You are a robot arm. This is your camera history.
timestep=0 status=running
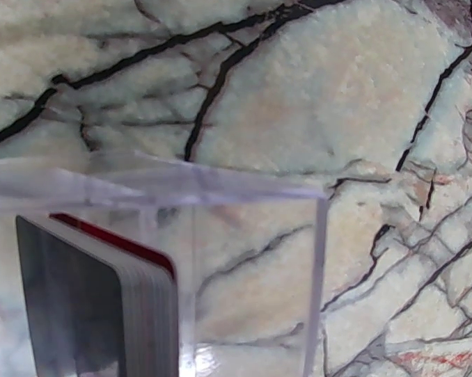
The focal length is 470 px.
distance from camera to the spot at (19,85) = 12.6 centimeters
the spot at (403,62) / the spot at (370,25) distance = 2.2 centimeters
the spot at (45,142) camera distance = 13.2 centimeters
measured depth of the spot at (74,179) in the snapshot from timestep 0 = 13.3 centimeters
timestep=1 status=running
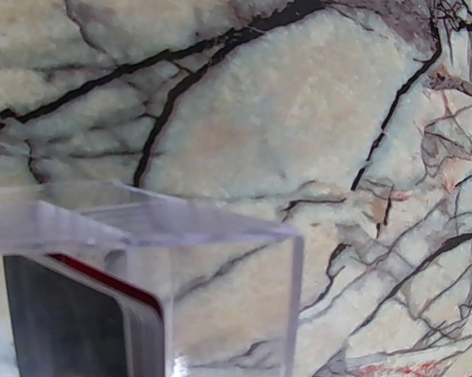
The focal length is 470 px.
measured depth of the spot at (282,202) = 17.6 centimeters
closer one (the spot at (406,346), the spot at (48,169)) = the spot at (48,169)
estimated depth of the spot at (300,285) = 18.7 centimeters
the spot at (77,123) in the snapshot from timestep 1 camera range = 13.7 centimeters
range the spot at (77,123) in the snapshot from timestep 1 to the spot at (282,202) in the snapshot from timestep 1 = 8.0 centimeters
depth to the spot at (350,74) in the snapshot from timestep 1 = 18.2 centimeters
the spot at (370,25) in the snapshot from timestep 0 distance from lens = 17.1 centimeters
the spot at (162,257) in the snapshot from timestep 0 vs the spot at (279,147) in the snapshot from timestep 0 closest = the spot at (162,257) in the snapshot from timestep 0
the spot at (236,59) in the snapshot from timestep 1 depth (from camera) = 15.8 centimeters
